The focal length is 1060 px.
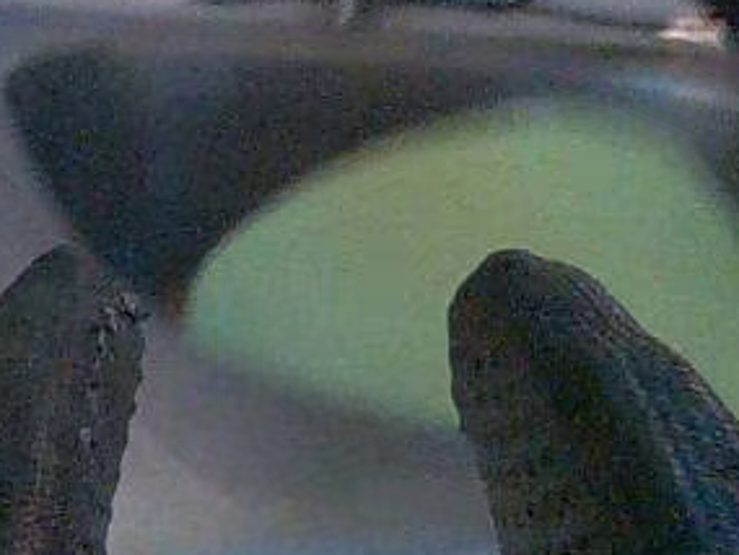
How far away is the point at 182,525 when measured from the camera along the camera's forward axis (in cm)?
19.8

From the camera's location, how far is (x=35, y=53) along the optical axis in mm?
452

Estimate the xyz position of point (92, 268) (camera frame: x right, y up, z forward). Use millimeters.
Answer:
(-26, 1, 96)

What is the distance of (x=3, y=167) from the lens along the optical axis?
33.2 cm

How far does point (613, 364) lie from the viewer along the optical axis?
0.08 m

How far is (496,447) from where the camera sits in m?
0.09

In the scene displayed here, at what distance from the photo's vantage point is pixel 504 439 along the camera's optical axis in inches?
3.56

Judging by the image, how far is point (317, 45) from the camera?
0.57m

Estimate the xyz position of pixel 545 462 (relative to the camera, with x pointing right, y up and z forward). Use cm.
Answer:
(1.3, -1.4, 8.1)

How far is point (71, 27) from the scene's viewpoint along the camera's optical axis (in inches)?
19.52

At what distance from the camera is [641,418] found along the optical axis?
0.243 ft
